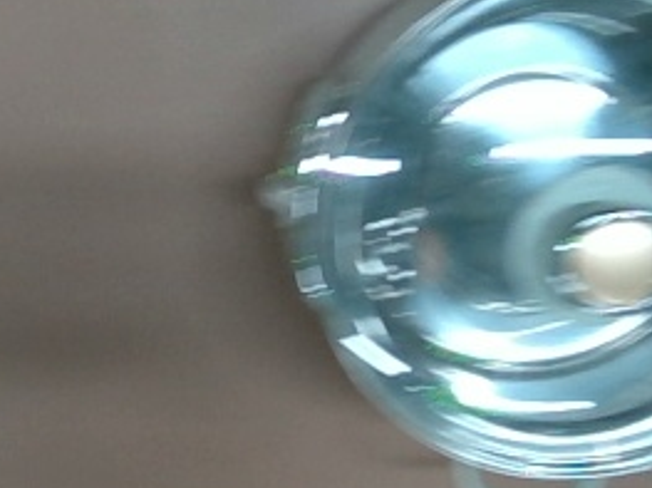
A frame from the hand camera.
**What's the z-distance of pixel [256, 422] from the camera (inches)? Round it. Format: JSON**
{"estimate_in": 24}

**How far back from the lens is pixel [261, 80] (inches)? Round it. Format: JSON**
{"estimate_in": 22}

**How far does pixel [479, 204] sit from pixel [355, 75] (inches)? Round it. Format: JSON**
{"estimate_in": 5}

**What depth would a depth sensor at the camera report for pixel [601, 343] (inches)? Round it. Format: JSON**
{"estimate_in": 21}

